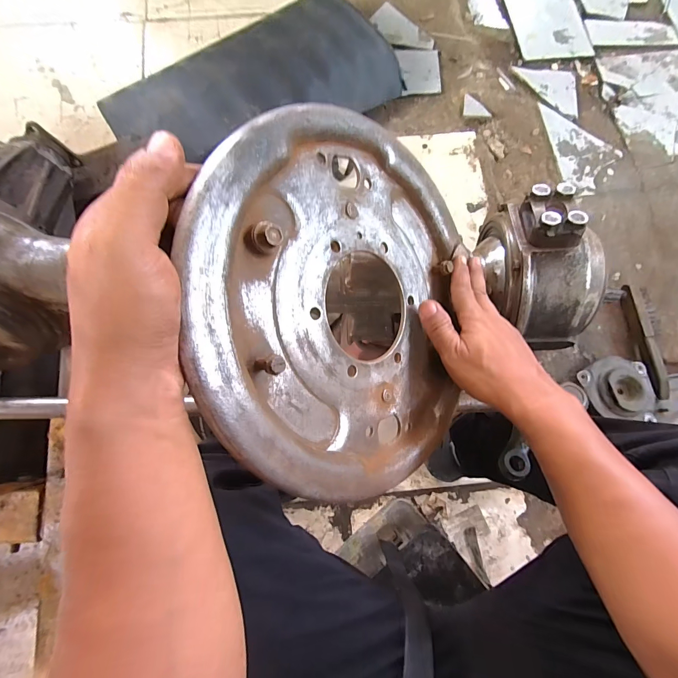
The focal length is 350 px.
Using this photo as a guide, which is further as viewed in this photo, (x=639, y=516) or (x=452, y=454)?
(x=452, y=454)

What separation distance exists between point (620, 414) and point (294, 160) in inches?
28.96

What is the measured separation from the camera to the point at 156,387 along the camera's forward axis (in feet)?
0.58

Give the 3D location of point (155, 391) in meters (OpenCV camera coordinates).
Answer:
(-0.092, 0.026, 0.177)

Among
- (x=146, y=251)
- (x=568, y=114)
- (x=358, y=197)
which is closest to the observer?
(x=146, y=251)

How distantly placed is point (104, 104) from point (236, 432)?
88.7 cm

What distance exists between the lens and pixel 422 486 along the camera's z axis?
2.238 feet

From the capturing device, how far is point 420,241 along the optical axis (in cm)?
35.1

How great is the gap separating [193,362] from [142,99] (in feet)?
2.61

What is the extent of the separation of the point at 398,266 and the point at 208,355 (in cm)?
19.7

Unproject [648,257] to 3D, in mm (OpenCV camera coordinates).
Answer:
(682, -178, 774)

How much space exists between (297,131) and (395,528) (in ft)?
1.67

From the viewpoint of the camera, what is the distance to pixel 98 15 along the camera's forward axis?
0.91 metres

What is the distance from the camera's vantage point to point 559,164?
0.83 metres

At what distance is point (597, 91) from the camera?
88.0 centimetres

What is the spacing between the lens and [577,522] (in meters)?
0.26

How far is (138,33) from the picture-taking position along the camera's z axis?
2.932 ft

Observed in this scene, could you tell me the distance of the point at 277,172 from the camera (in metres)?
0.24

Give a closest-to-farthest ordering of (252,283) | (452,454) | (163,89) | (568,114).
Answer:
(252,283), (452,454), (163,89), (568,114)

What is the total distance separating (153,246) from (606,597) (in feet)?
1.21

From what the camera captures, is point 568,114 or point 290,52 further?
point 568,114

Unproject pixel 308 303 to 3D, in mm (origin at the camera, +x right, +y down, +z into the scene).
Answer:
(-22, -26, 258)

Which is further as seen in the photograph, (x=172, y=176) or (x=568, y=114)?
(x=568, y=114)
